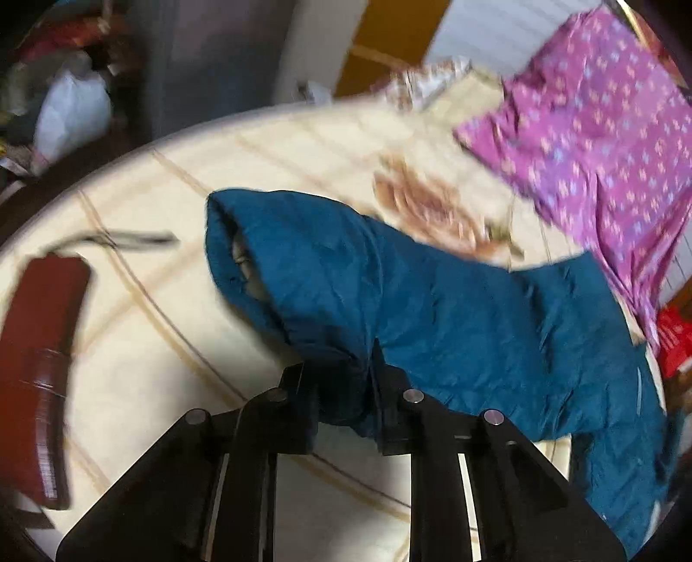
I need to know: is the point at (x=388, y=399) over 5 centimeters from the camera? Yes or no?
yes
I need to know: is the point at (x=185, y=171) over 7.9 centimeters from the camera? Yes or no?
yes
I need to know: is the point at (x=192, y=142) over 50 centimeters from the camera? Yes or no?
no
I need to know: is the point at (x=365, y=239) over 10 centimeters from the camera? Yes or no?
yes
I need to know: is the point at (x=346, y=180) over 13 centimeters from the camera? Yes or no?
yes
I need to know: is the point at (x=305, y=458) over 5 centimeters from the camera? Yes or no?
yes
